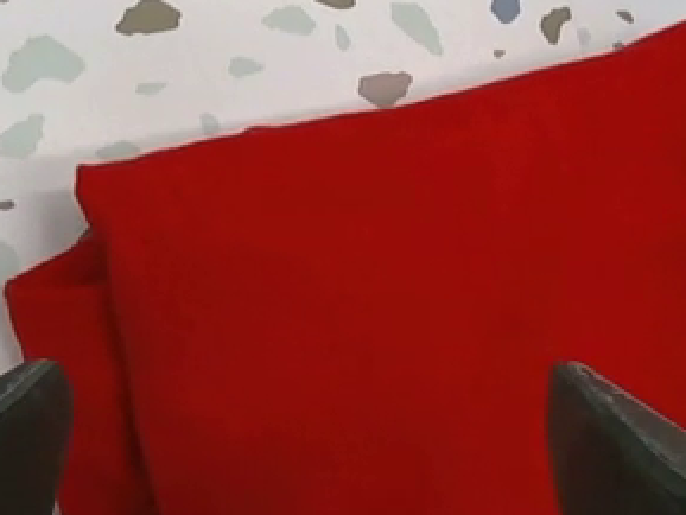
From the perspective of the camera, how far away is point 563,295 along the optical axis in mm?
288

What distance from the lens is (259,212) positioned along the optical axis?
0.807ft

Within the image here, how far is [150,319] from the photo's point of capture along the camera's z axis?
227 millimetres

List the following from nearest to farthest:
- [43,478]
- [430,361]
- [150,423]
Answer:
[43,478] < [150,423] < [430,361]

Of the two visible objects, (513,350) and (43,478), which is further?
(513,350)

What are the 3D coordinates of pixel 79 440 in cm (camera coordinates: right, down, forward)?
(-6.2, 4.3, 22.1)

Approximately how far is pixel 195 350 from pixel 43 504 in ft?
0.311

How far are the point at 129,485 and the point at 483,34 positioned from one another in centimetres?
18.9

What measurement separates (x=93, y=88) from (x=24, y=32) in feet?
0.075

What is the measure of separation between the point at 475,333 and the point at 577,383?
137 mm

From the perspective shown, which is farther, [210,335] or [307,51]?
[307,51]

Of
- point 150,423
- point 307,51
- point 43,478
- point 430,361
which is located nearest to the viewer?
point 43,478

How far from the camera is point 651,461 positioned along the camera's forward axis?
0.100 meters

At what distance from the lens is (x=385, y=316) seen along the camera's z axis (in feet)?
0.841

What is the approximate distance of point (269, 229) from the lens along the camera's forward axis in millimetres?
246

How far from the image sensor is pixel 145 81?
0.257m

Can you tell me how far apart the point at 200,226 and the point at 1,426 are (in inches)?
4.80

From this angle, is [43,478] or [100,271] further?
[100,271]

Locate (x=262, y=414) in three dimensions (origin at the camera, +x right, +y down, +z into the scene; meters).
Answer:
(-0.020, 0.039, 0.234)

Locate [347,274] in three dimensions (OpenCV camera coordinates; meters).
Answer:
(0.001, 0.004, 0.253)

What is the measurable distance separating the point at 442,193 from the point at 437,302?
34 millimetres

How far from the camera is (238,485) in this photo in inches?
8.97

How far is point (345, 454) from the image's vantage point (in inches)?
9.54
